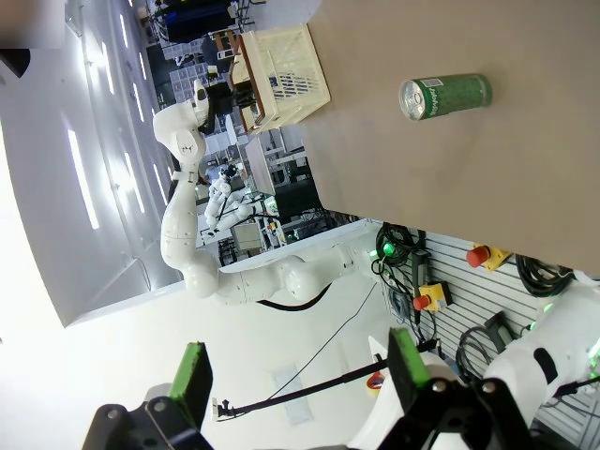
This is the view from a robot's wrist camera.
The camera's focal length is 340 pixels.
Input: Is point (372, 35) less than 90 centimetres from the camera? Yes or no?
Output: Yes.
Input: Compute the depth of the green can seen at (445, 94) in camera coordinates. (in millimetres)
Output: Roughly 373 millimetres.
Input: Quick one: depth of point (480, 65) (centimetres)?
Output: Roughly 40.9 centimetres.
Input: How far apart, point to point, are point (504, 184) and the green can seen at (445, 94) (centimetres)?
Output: Roughly 19.4 centimetres.
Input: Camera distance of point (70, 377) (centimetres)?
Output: Roughly 150.5 centimetres.
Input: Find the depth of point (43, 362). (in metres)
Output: Roughly 1.490 metres.
